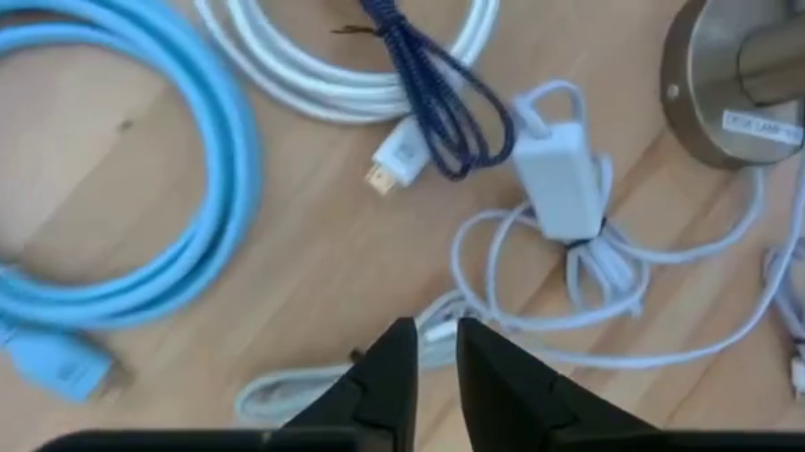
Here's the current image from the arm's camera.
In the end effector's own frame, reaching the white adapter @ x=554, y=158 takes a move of 50 mm to the right, 32 mm up and 73 mm forward.
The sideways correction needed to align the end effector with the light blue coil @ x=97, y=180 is 126 mm to the left.
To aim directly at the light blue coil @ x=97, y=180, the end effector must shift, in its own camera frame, up.
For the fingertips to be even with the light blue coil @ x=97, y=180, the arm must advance 77 mm.
